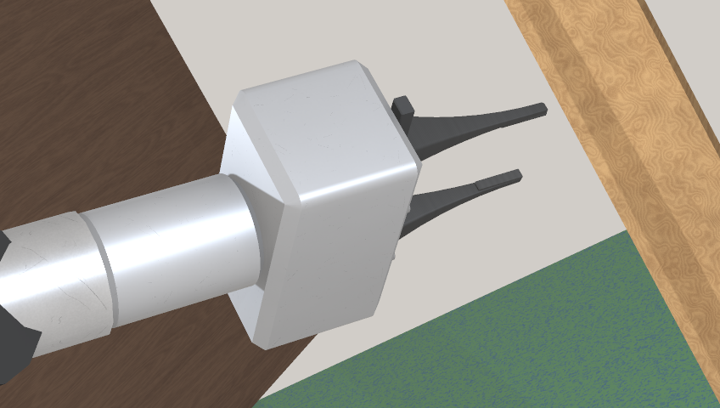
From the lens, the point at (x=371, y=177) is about 0.83 m away.
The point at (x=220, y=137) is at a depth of 5.75 m.
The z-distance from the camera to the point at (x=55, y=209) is 5.06 m.
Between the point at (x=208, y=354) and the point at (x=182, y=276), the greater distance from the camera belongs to the point at (x=208, y=354).
